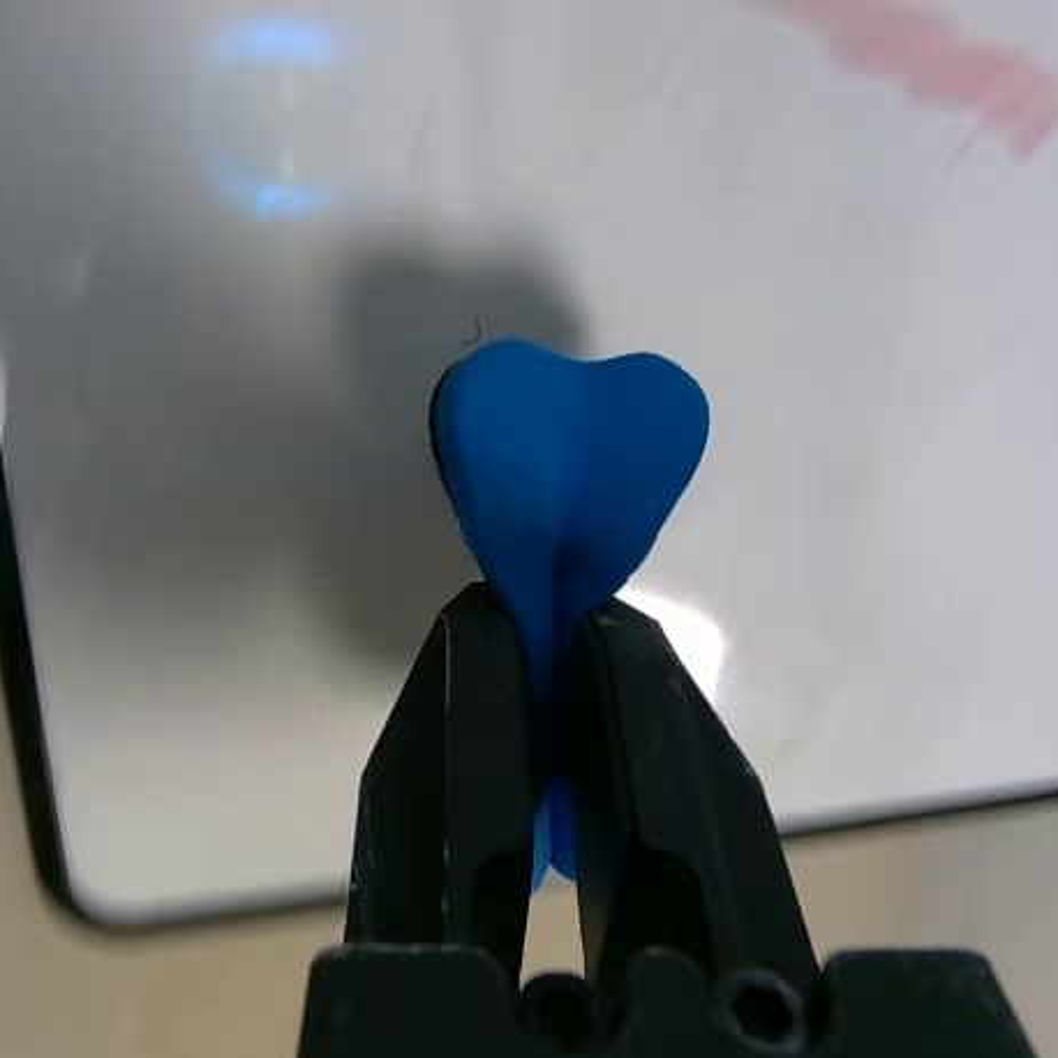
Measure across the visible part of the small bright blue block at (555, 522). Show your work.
True span ≈ 2.8 cm
Endpoints: (440, 459), (636, 567)
Apparent span = √((636 - 440)² + (567 - 459)²) = 224 px
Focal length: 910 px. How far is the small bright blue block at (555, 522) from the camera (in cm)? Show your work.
Depth = focal length × true span / apparent span = 910 × 2.8 / 224 = 11.4 cm
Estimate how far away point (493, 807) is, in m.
0.083
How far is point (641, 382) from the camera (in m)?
0.119
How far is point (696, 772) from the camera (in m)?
0.086
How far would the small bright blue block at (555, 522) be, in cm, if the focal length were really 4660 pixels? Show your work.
Depth = focal length × true span / apparent span = 4660 × 2.8 / 224 = 58.2 cm
